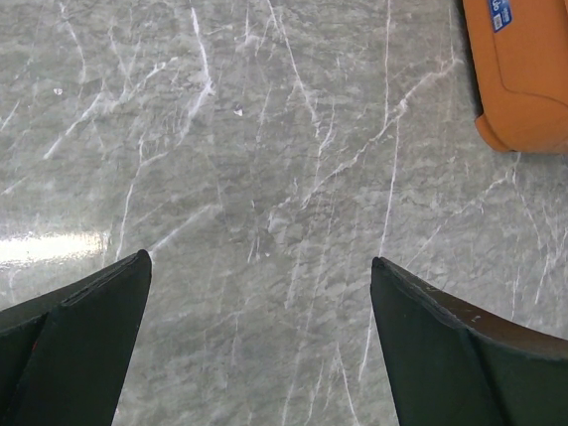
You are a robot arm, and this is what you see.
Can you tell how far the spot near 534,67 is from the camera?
Roughly 478 mm.

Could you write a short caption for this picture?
A dark gripper hovers over a grey veined surface with an orange object in the corner.

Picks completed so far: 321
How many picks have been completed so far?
So far, 321 picks have been completed.

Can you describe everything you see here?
The view looks down on a grey surface with white veins, mostly empty, with a bright reflection at the left. Two dark gripper fingers reach in from the bottom corners. An orange object with a small blue label is partly visible at the top right.

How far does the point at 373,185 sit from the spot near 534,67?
Roughly 242 mm.

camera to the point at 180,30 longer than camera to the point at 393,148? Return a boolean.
False

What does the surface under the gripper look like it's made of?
It looks like polished marble or a stone-effect material.

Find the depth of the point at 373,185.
Roughly 484 mm.

